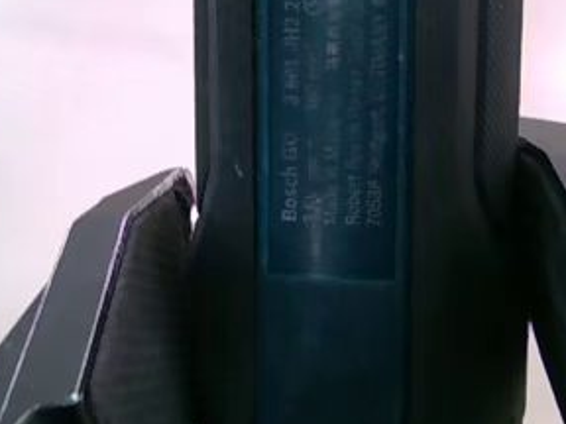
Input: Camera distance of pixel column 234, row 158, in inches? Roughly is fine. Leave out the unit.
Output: 3
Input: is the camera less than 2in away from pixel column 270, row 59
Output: no
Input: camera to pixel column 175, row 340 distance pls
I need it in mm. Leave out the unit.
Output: 80
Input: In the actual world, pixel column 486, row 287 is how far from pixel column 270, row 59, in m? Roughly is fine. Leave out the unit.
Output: 0.03
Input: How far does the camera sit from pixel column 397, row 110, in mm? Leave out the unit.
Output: 70
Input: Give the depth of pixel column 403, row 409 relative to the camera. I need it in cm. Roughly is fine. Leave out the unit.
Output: 8
